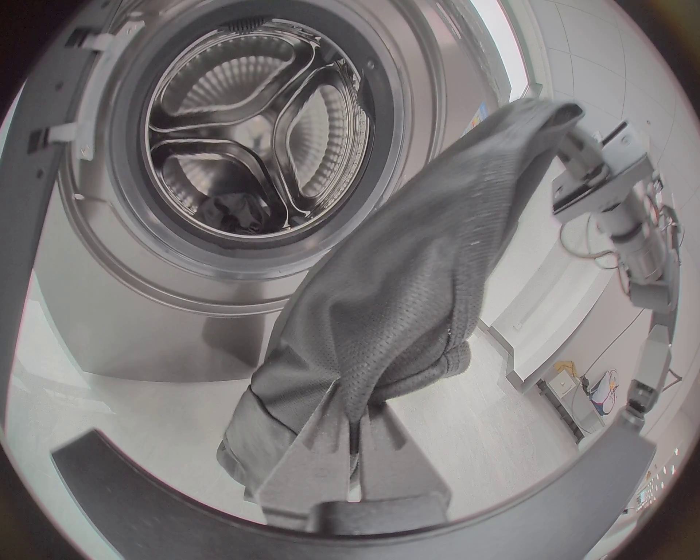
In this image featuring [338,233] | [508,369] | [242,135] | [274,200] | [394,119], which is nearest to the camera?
[394,119]

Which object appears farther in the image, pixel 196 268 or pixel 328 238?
pixel 328 238

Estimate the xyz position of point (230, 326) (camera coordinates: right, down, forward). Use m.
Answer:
(-0.186, 0.073, 0.260)

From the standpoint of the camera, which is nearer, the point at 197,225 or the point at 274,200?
the point at 197,225

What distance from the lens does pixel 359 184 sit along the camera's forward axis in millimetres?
274

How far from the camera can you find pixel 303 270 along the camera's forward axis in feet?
0.907

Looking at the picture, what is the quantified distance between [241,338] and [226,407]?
0.173 m

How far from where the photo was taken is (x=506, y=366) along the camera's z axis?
1339 millimetres

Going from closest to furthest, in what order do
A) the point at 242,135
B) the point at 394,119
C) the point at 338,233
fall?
the point at 394,119 < the point at 338,233 < the point at 242,135

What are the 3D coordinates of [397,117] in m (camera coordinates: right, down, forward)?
(0.057, -0.192, 0.177)

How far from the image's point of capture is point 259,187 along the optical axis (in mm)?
409

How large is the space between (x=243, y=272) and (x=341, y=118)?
424 mm

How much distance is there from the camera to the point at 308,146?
1.331 feet

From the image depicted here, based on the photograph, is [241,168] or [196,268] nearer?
[196,268]

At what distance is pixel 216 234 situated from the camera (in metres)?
0.230

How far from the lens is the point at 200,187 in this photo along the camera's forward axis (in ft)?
1.105

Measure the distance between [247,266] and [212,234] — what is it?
79 millimetres

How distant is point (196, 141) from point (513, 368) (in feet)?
7.283

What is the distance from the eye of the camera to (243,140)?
1.036ft

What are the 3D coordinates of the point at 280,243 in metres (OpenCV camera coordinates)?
(-0.107, -0.055, 0.280)

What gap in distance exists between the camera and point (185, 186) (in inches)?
12.47

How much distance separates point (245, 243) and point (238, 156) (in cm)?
24.8

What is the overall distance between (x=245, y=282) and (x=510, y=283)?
91.18 inches
